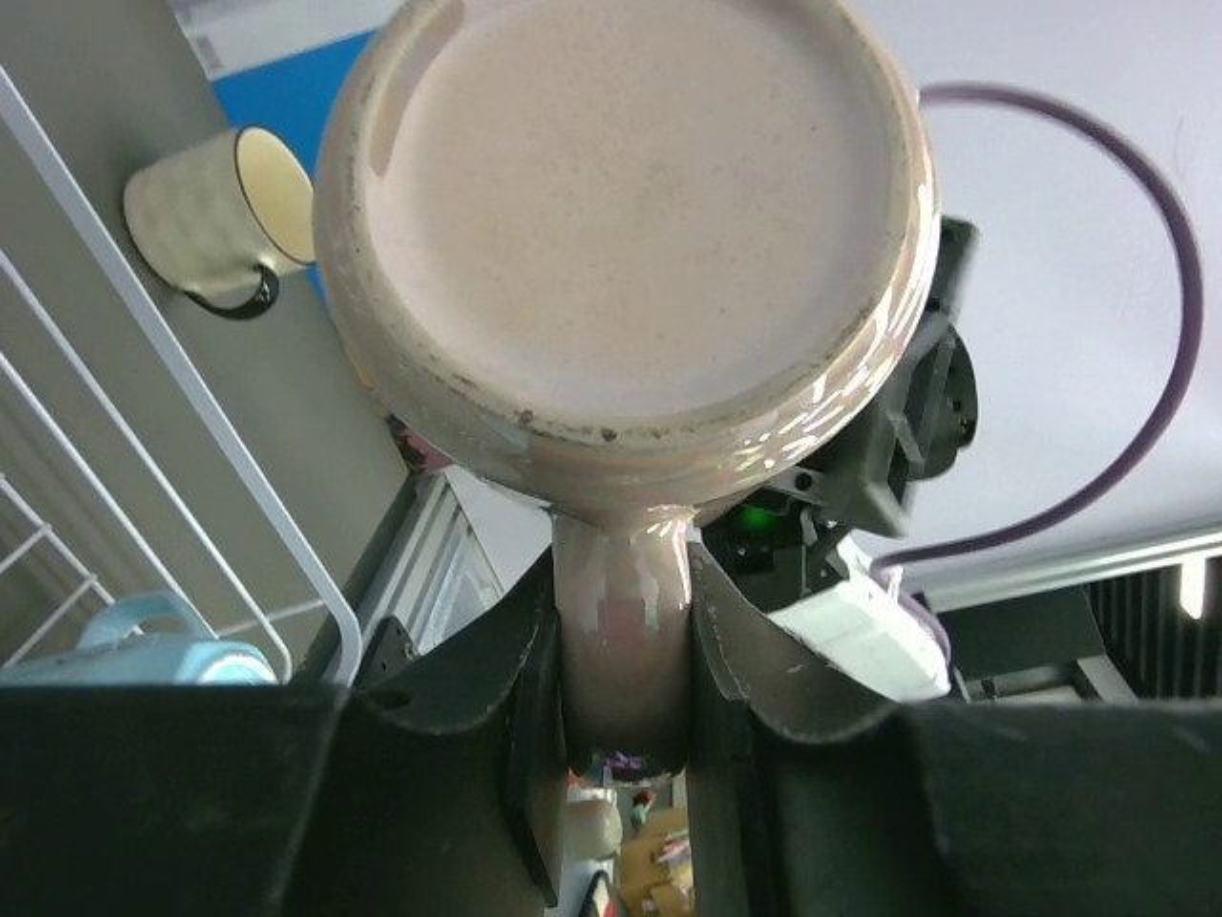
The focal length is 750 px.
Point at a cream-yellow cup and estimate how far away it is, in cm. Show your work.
Location: (230, 211)
Edge pixels: (193, 147), (265, 309)
Apparent size = √((265 - 193)² + (309 - 147)²) = 177 px
Real size ≈ 10.2 cm
Depth = focal length × real size / apparent size = 750 × 10.2 / 177 = 43.2 cm
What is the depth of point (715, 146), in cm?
10.2
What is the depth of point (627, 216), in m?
0.100
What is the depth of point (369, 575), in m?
0.638
